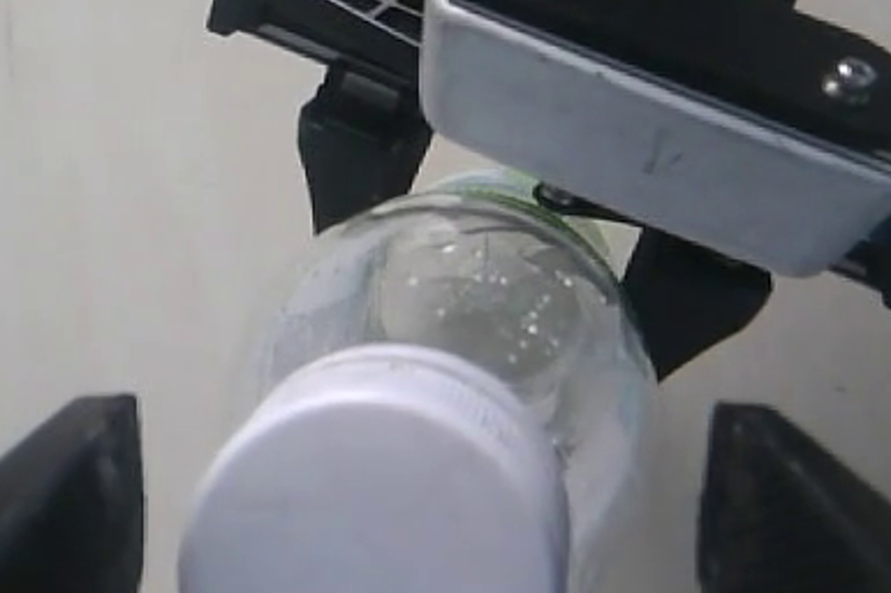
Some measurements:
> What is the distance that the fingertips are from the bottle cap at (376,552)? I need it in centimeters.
1.1
